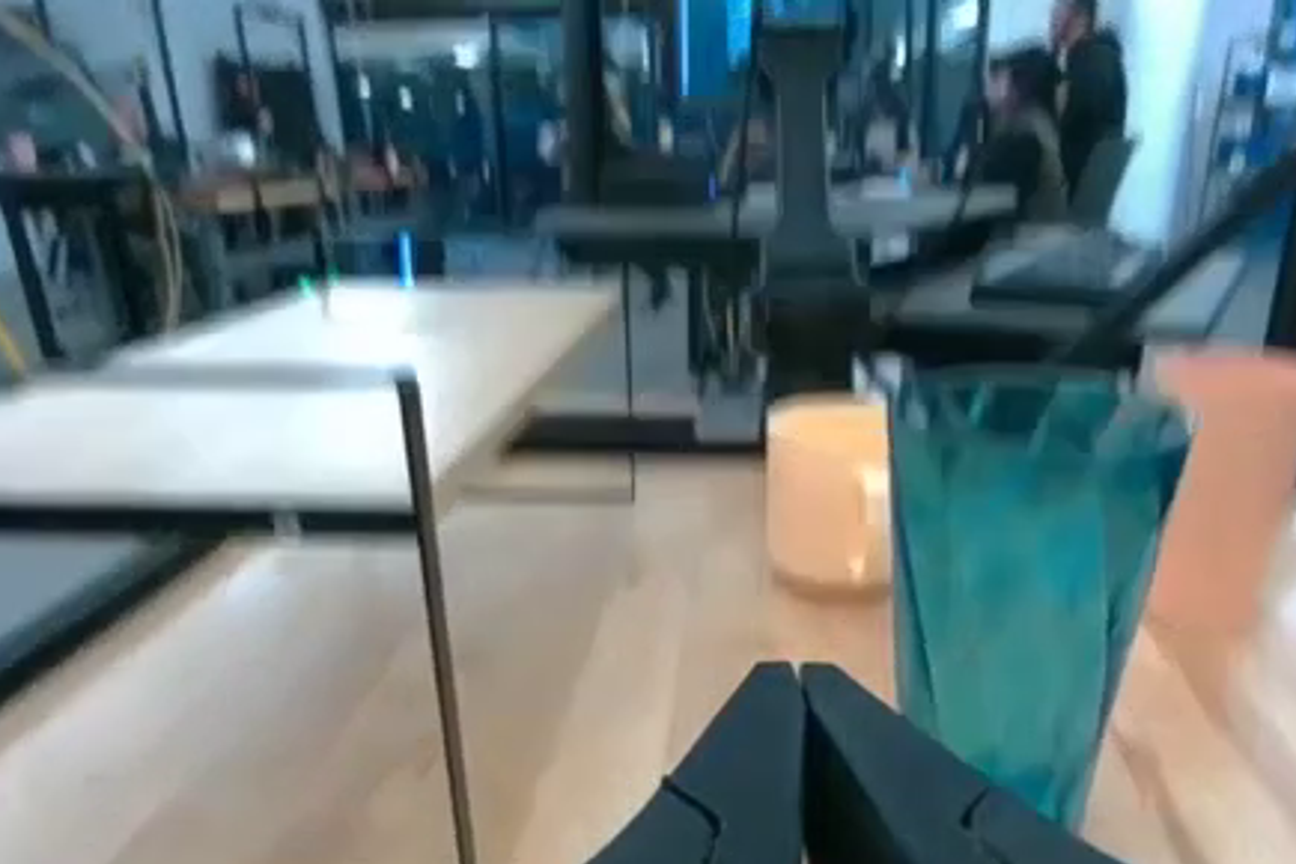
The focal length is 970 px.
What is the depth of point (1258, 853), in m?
0.337
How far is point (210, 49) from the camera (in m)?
3.775
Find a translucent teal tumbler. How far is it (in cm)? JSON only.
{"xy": [1038, 457], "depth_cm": 25.5}
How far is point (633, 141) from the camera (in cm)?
119.4
